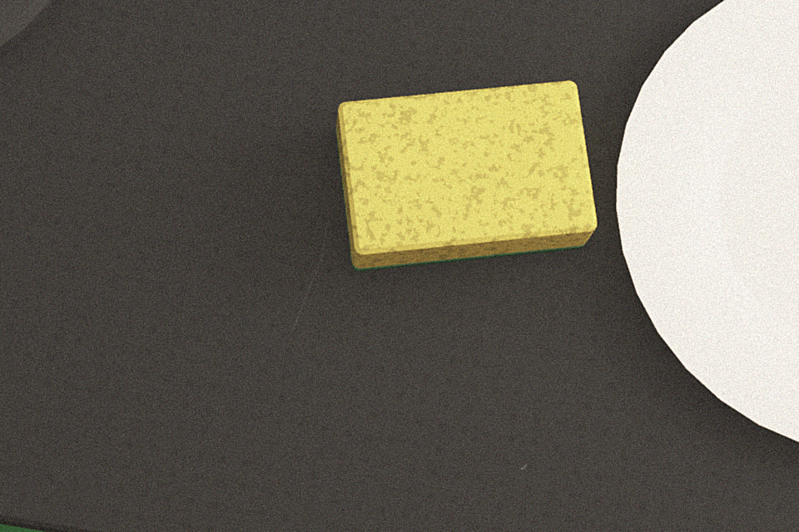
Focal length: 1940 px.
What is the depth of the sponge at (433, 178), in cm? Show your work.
True span ≈ 11.2 cm
Edge pixels: (342, 188), (587, 162)
Span in the image = √((587 − 342)² + (188 − 162)²) = 246 px
Depth = focal length × true span / span in the image = 1940 × 11.2 / 246 = 88.3 cm
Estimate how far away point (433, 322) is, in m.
0.898
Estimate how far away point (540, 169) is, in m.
0.879
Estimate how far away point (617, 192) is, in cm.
90.3
